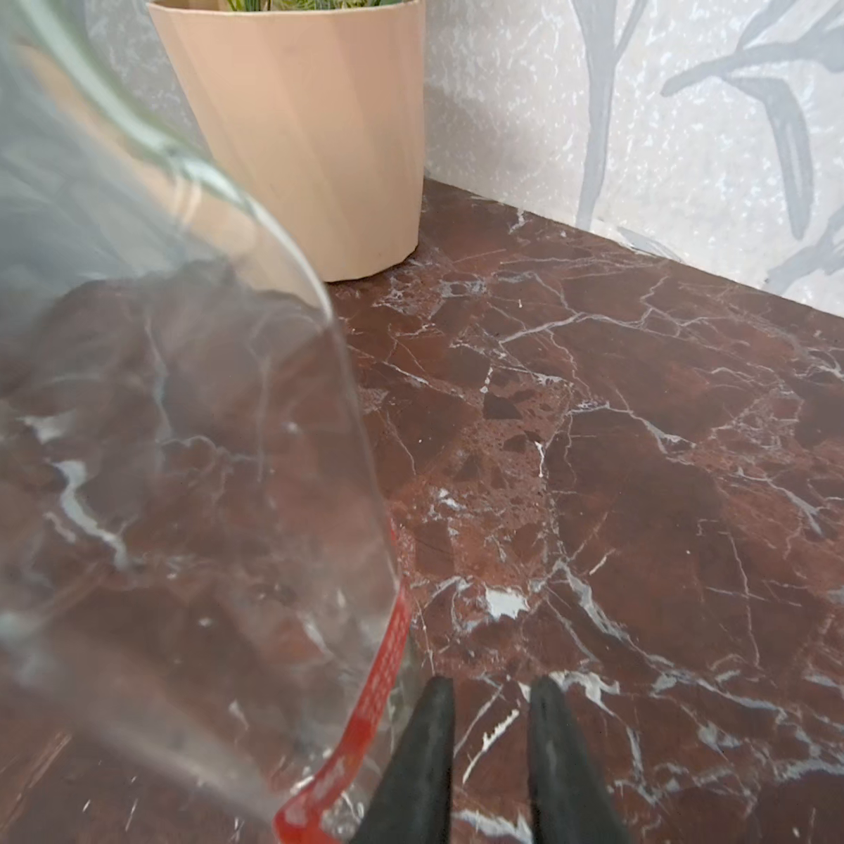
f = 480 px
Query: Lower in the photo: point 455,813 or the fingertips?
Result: In the photo, point 455,813 appears lower than the fingertips.
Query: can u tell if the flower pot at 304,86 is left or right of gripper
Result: Left, judging by the image.
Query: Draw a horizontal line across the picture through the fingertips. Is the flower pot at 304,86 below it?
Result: No.
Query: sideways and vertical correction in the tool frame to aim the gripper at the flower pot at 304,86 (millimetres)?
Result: Move the gripper 127mm to the left and 136mm up.
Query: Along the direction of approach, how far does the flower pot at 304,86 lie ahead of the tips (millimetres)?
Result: I'd say 317mm.
